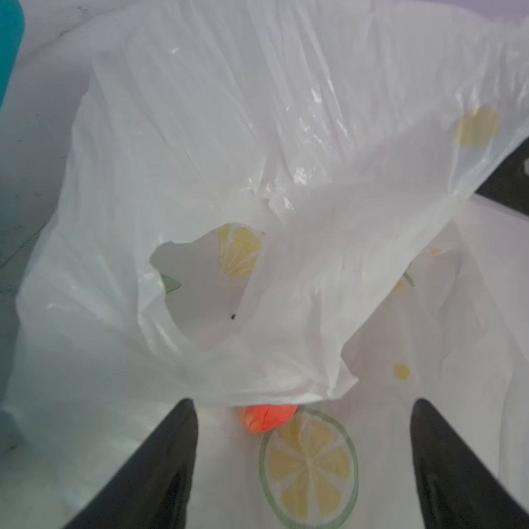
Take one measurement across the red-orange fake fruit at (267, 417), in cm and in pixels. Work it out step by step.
Physical size ≈ 3.4 cm
Opposite edges: (241, 420), (291, 416)
Size in pixels = √((291 − 241)² + (420 − 416)²) = 50 px
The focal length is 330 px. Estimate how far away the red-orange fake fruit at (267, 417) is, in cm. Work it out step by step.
Depth = focal length × physical size / size in pixels = 330 × 3.4 / 50 = 22.4 cm
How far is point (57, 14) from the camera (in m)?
0.304
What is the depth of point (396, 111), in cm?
12.2
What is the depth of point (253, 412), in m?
0.210
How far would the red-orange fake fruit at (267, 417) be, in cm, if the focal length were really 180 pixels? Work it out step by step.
Depth = focal length × physical size / size in pixels = 180 × 3.4 / 50 = 12.2 cm
